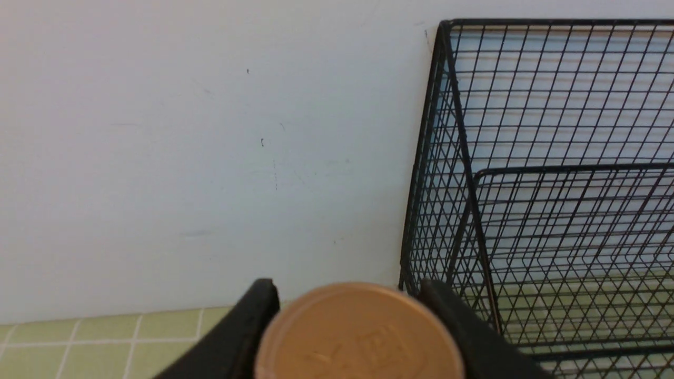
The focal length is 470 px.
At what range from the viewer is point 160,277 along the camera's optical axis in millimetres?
369

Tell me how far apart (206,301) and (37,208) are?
0.14 metres

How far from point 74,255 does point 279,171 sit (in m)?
0.16

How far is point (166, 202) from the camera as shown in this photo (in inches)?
12.85

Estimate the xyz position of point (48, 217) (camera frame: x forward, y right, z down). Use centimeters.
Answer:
(32.2, -19.5, 1.5)

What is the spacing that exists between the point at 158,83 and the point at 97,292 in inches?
7.47

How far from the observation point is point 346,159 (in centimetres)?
32.4

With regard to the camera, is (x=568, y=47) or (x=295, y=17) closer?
(x=295, y=17)

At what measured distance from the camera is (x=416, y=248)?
361mm

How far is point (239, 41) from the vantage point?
0.27m

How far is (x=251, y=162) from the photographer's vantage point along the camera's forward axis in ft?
1.03

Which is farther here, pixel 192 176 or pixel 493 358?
pixel 192 176

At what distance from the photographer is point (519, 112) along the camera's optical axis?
1.046 ft

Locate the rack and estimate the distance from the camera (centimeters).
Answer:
(552,168), 31.3 centimeters

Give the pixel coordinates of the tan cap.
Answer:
(358, 336)

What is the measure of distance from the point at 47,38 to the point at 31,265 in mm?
178

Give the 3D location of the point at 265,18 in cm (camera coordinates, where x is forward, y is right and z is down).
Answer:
(25.9, -4.0, -9.6)

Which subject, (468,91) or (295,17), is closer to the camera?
(295,17)

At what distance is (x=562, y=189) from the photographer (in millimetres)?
377
